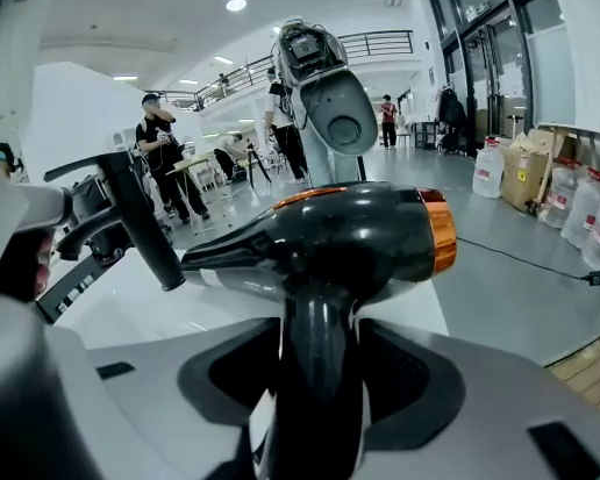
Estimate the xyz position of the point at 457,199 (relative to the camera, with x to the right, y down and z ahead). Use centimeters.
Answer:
(141.7, -35.6, 118.0)

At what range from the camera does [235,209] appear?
7.376 ft

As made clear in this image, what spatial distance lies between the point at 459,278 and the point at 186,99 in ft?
29.819

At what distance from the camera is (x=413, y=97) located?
383.6 centimetres

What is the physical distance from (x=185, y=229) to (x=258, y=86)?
5.597 m

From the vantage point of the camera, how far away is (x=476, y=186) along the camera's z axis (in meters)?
1.156

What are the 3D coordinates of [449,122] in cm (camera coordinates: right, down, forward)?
(301.6, -240.1, 234.1)

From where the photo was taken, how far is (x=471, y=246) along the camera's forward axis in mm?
707

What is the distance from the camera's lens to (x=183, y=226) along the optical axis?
7.264 feet

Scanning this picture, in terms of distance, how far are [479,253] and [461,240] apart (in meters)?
0.153

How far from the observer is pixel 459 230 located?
0.847m

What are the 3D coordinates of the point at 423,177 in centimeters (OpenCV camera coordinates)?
(157.6, -79.9, 181.5)

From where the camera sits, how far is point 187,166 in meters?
1.358

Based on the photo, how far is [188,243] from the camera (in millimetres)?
1633

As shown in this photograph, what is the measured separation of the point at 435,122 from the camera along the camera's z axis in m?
3.291

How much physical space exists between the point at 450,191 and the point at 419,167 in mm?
1185
